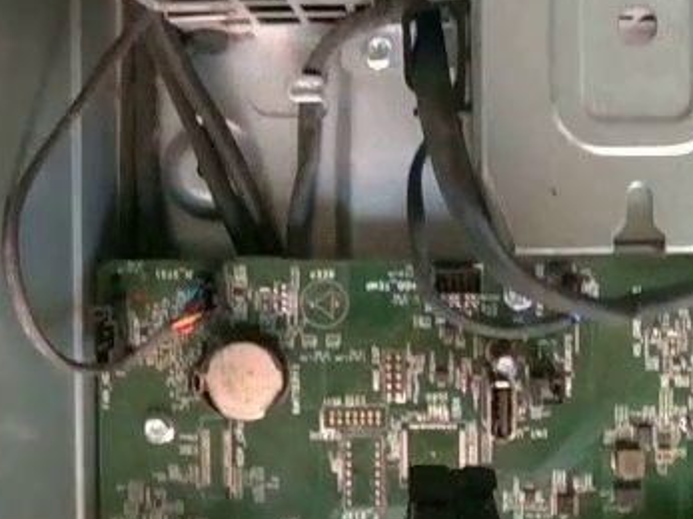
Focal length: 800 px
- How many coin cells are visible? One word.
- One
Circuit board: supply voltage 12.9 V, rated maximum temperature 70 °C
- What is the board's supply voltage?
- 12.9 V
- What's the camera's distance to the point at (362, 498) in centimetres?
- 21.4 cm
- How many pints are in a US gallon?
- 8 pints
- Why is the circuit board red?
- The circuit board is green, not red.
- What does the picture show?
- It shows the inside of a metal electronics case, with a green circuit board, a round silvery coin cell, dark cables and a grey metal panel.
